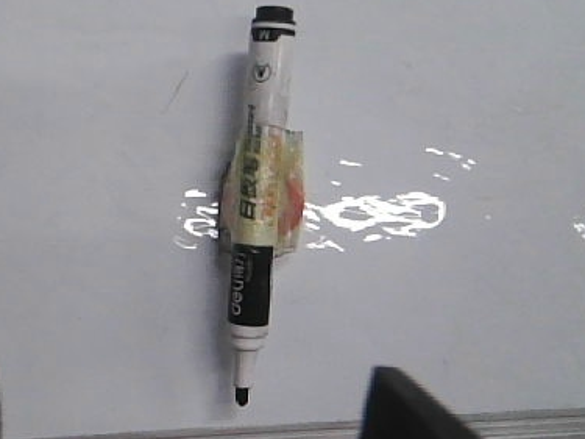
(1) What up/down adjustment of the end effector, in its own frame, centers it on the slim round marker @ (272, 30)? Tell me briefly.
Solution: The gripper should go 35mm up.
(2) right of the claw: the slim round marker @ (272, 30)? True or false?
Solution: True
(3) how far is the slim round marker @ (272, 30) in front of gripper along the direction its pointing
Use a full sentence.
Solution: Moving straight along its axis, the tool tip reaches the level of the slim round marker @ (272, 30) after 156mm.
